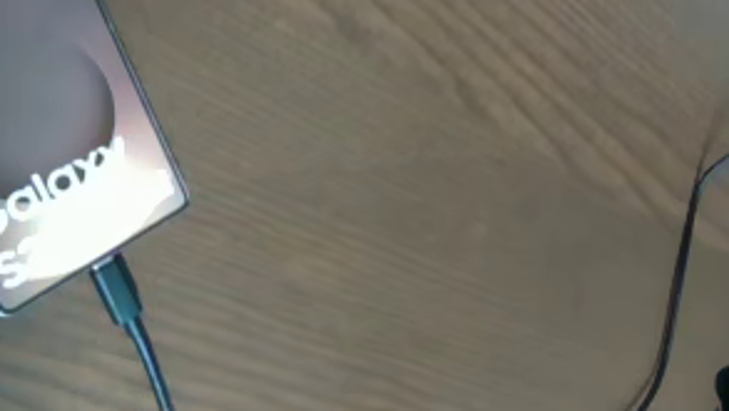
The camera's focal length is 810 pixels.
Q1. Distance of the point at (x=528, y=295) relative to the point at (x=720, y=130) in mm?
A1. 234 mm

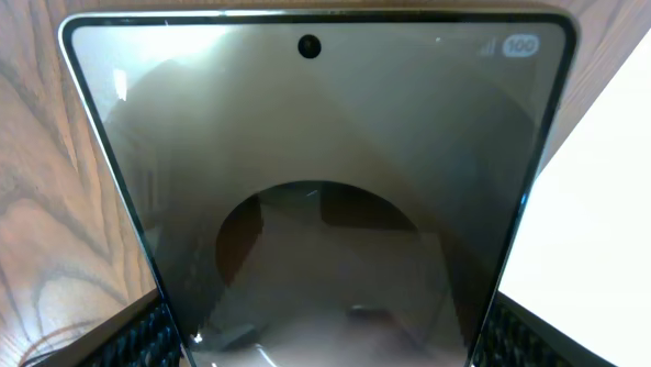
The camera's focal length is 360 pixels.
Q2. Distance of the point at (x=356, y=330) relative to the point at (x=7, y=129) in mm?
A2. 242 mm

